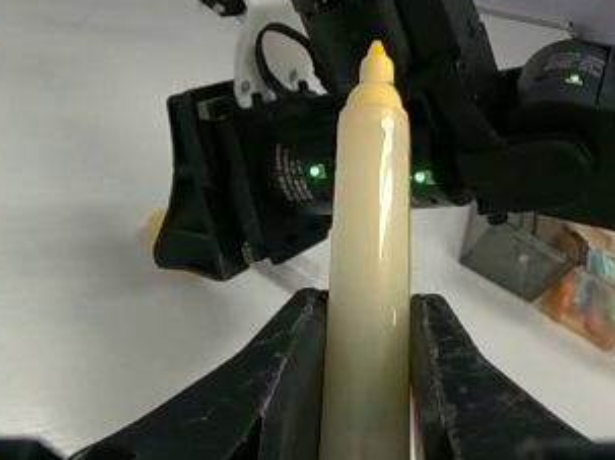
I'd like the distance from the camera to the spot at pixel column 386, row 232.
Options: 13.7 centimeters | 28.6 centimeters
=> 13.7 centimeters
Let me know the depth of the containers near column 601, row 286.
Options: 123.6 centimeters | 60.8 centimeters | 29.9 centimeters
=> 60.8 centimeters
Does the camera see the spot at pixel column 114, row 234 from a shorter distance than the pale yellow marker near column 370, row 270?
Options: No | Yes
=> No
